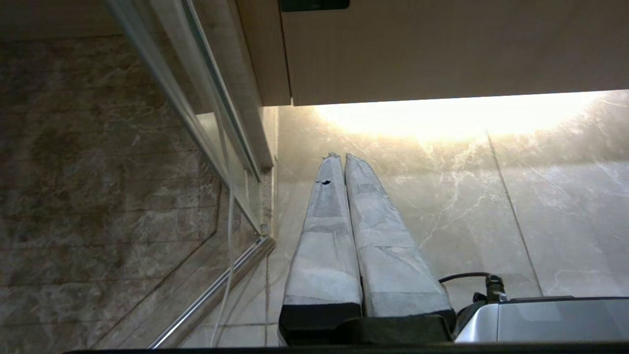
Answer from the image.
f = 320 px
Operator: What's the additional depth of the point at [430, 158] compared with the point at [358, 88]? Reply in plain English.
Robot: Estimated 0.160 meters.
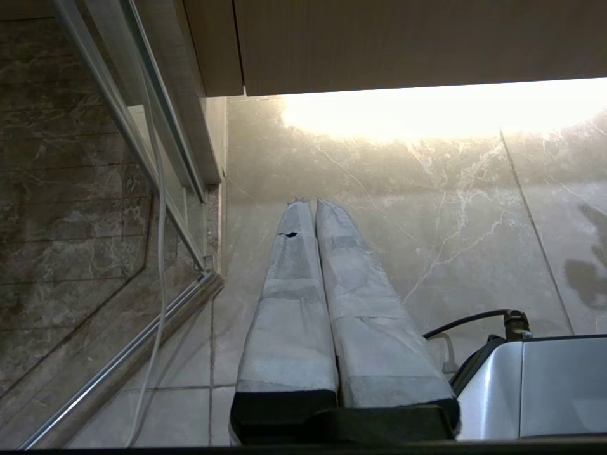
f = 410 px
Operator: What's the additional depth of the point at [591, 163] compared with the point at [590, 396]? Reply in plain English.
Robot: Estimated 0.327 meters.
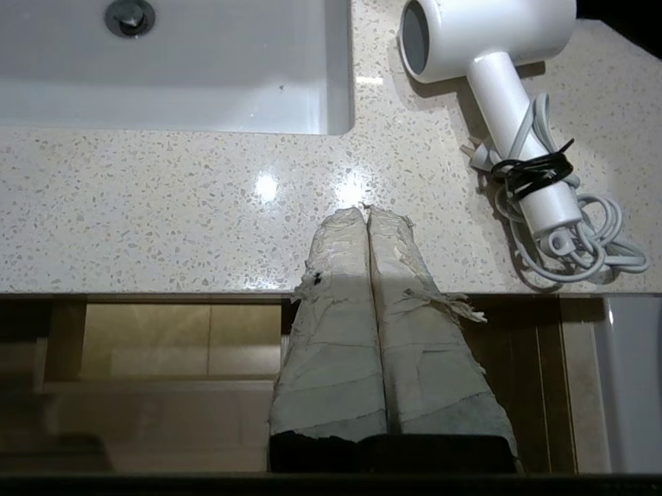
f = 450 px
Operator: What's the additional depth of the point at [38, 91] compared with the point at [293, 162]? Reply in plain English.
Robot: Estimated 0.113 meters.
